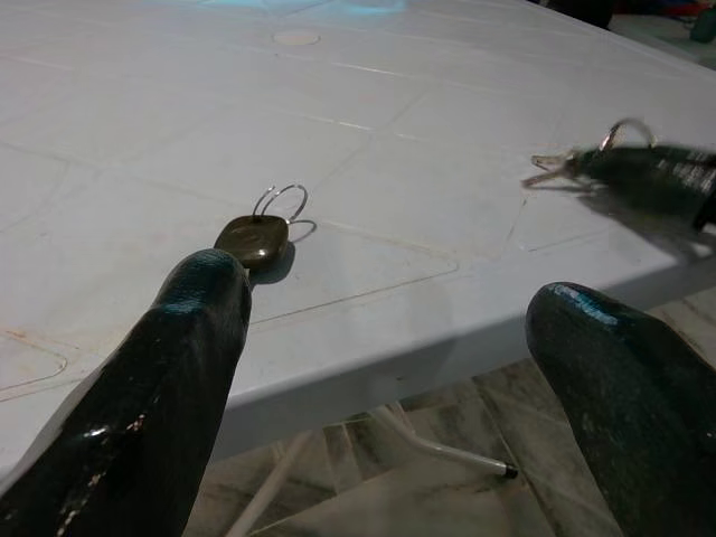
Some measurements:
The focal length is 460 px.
Query: What's the distance to the key at <252, 237> from the camera position in centimeters?
Result: 20.5 cm
Query: What depth would a depth sensor at the camera report for point <528, 35> in centimeters?
Result: 51.8 cm
Query: Compute the norm of the vector from point <591, 74> to the key at <252, 237>. In centimeters, please.
Result: 39.0 cm
Query: Estimate the true distance between point <442, 87> and point <680, 387>. In centimeters, please.
Result: 36.2 cm
